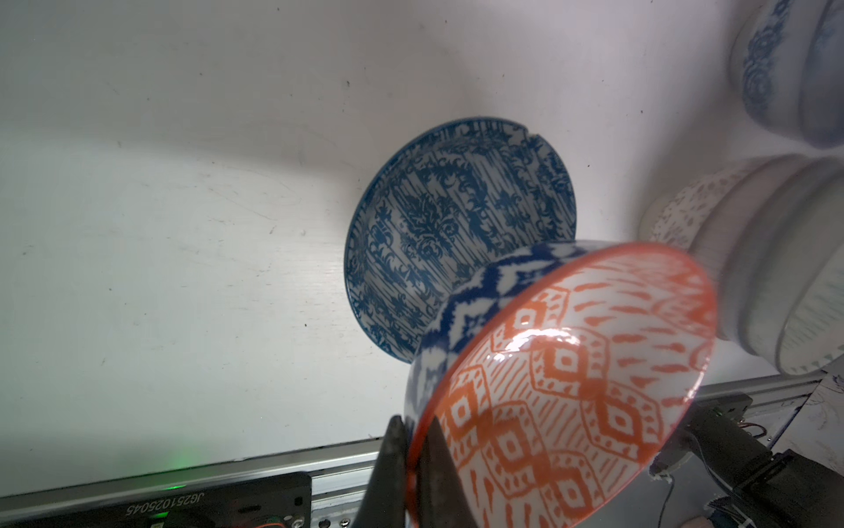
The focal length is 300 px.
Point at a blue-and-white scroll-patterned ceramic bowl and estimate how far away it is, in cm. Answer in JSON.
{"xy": [456, 229], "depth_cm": 18.6}
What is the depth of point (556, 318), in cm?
13.6
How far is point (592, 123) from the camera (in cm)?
19.5
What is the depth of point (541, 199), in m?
0.15
